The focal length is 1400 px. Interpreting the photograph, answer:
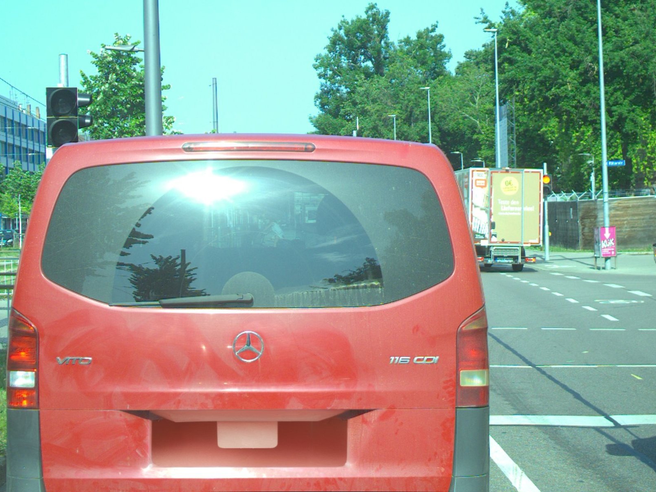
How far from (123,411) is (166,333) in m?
0.31

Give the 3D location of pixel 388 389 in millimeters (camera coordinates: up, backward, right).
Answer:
(-503, -4958, 214)

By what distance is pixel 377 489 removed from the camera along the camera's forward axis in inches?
197

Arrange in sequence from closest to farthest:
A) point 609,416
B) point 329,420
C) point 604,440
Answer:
point 329,420
point 604,440
point 609,416

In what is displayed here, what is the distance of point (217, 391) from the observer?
495 centimetres

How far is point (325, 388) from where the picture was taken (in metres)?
4.98

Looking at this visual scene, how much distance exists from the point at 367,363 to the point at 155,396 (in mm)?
757

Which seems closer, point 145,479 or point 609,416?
point 145,479

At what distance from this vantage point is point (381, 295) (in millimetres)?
4997

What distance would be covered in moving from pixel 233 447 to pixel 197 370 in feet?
1.11

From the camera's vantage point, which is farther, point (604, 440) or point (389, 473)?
point (604, 440)

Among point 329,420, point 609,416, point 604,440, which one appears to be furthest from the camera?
point 609,416

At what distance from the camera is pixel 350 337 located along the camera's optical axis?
497 cm

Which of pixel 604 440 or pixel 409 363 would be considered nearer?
pixel 409 363

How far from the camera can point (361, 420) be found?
498cm

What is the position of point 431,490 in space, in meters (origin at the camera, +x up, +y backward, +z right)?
(-0.87, -5.01, 0.37)

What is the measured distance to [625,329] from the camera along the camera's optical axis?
20260 millimetres

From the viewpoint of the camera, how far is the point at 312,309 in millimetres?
4970

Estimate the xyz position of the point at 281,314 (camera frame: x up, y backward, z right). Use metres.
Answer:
(-0.24, -4.98, -0.16)

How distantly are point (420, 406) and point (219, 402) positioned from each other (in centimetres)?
72

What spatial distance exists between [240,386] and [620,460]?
16.0 feet

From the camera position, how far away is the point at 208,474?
502 centimetres

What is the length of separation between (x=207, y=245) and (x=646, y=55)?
71968 millimetres
